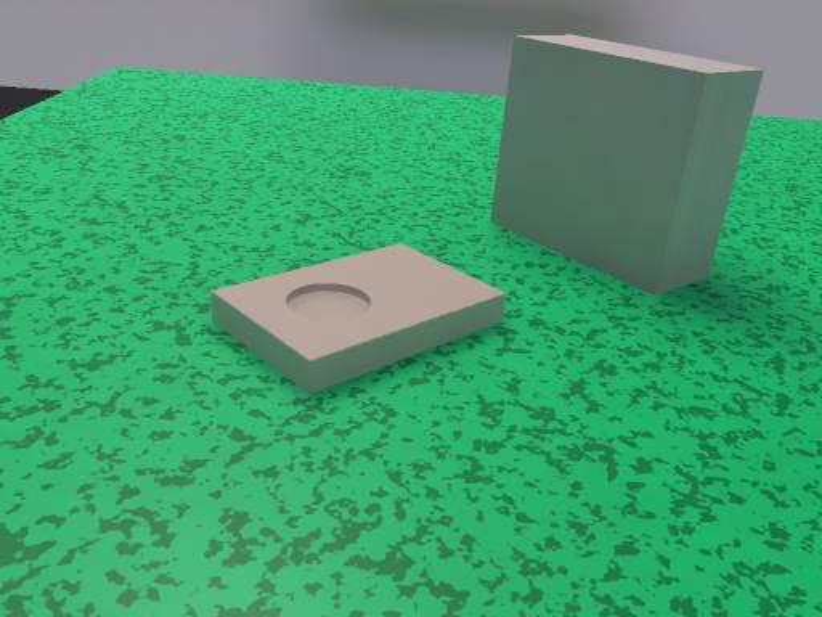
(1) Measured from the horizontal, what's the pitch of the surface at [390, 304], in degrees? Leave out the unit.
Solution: 0
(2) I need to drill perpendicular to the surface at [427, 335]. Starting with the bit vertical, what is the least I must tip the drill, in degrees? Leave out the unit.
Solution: 90
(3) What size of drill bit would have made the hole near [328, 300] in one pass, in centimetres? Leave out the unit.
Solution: 4
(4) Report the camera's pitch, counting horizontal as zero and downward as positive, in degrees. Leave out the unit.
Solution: 26
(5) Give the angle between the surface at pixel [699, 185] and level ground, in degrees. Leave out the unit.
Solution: 90
